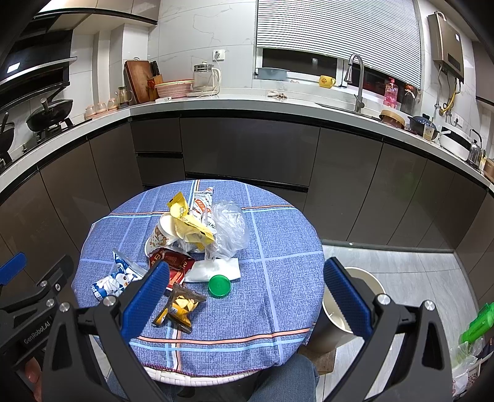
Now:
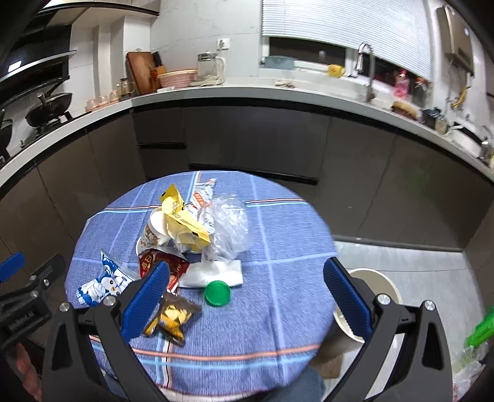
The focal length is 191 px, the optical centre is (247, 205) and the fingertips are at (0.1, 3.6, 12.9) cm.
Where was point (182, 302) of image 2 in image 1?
[189, 293]
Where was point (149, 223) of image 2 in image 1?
[158, 225]
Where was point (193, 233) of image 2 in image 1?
[200, 233]
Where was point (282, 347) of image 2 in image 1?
[277, 331]
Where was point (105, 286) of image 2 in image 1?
[119, 281]
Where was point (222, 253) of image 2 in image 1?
[222, 251]
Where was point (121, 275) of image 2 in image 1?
[132, 272]
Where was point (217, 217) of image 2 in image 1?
[218, 220]
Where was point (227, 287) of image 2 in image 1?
[227, 281]
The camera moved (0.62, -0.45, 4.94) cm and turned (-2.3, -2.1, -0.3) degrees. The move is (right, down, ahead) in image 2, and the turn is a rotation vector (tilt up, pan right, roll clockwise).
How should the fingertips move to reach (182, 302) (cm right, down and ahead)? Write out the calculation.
Match in image 1: (189, 293)
Lens distortion: too large to triangulate
Depth by eye ~ 21.4 cm
Right of the camera ~ -8.6 cm
Down from the camera ~ 12.6 cm
From the fingertips = (right, down, depth) - fingertips = (-8.6, 12.6, 21.4) - (0.1, 3.6, 12.9) = (-8.7, 9.0, 8.5) cm
Would closing now pinch that exact spot? no
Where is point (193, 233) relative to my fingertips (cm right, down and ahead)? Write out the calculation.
Match in image 1: (200, 233)
Lens distortion: small
With the camera's turn undone = (200, 233) rotated by (2.3, 2.1, 0.3) degrees = (207, 225)
Disparity in x = 207 - 193 = 14 px
Pixels from centre = 207 - 247 = -40 px
Depth = (focal length * move right - pixels from centre * move ahead) / disparity = (191 * 0.62 - (-40) * 4.94) / 14 = (118.42 - (-197.6)) / 14 = 316.02 / 14 = 22.6 cm
Right of the camera ~ -6.8 cm
Down from the camera ~ 3.5 cm
From the fingertips = (right, down, depth) - fingertips = (-6.8, 3.5, 22.6) - (0.1, 3.6, 12.9) = (-6.9, -0.1, 9.7) cm
Would closing now pinch that exact spot? no
